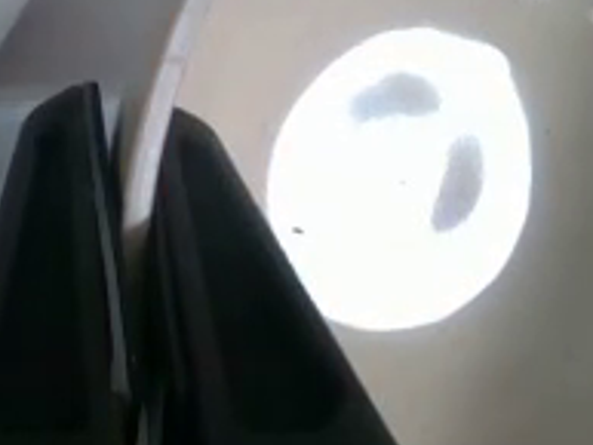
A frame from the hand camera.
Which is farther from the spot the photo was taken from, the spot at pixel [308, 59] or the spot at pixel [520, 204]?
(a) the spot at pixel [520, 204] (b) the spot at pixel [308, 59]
a
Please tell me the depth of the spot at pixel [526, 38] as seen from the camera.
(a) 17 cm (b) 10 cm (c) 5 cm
a
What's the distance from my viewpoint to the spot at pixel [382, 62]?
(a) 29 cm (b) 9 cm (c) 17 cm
c
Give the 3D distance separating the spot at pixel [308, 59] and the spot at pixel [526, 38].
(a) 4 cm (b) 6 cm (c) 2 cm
a
